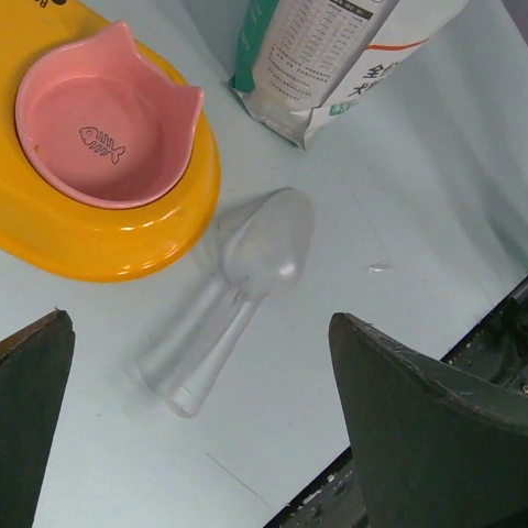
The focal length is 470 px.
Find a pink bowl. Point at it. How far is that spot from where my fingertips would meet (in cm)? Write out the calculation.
Where the fingertips would meet: at (195, 321), depth ≈ 14.9 cm
Pink bowl: at (108, 116), depth ≈ 37.1 cm
Forward = object depth - fingertip depth = 37.1 - 14.9 = 22.2 cm
Right of the fingertips ≈ -7.2 cm
Down from the fingertips ≈ -13.5 cm
Total distance = sqrt(forward^2 + right^2 + down^2) = sqrt(22.2^2 + (-7.2)^2 + (-13.5)^2) = 27.0 cm
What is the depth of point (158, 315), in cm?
36.9
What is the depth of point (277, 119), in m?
0.439
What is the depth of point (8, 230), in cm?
32.8
